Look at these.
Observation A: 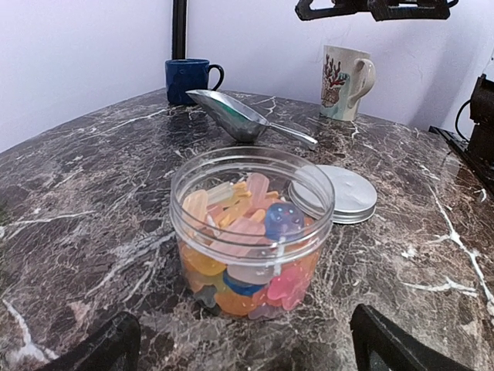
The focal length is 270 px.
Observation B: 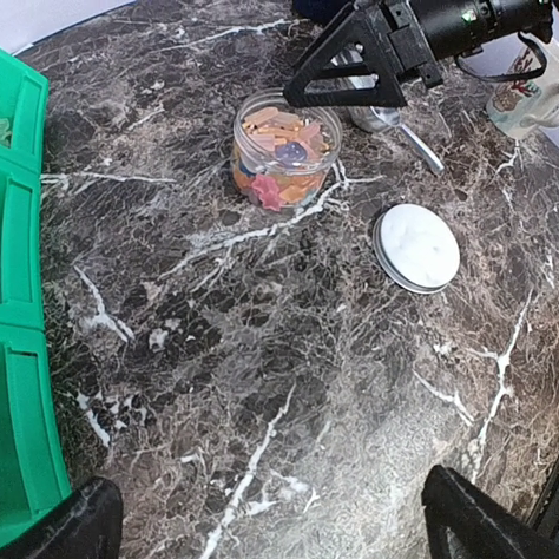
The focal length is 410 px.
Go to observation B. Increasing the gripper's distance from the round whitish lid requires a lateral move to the left.
